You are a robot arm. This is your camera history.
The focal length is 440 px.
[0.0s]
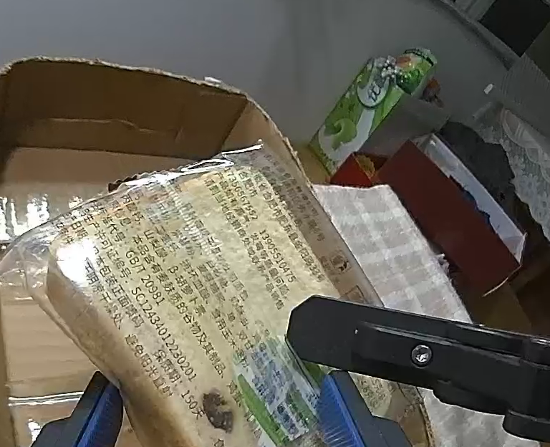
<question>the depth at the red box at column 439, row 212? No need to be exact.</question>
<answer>0.76 m</answer>
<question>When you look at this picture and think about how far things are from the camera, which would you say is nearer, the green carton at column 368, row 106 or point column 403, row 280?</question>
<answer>point column 403, row 280</answer>
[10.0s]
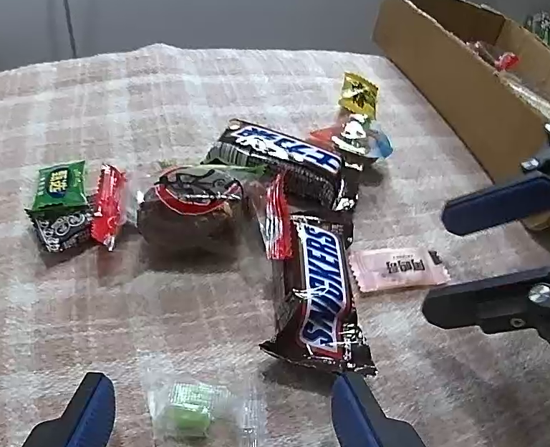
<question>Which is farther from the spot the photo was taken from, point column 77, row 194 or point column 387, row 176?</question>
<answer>point column 387, row 176</answer>
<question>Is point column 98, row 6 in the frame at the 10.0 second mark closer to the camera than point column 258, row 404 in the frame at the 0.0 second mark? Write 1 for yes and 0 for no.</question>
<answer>0</answer>
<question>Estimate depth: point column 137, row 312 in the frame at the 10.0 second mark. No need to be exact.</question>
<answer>0.15 m</answer>
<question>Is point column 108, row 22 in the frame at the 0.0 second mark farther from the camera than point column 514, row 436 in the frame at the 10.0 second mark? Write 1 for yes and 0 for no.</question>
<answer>1</answer>
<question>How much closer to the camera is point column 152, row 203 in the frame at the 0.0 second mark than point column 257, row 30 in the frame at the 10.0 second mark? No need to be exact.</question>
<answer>0.59 m</answer>
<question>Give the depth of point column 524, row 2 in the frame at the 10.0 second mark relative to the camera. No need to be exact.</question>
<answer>0.79 m</answer>
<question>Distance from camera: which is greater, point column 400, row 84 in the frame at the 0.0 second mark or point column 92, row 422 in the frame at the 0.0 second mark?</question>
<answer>point column 400, row 84 in the frame at the 0.0 second mark</answer>
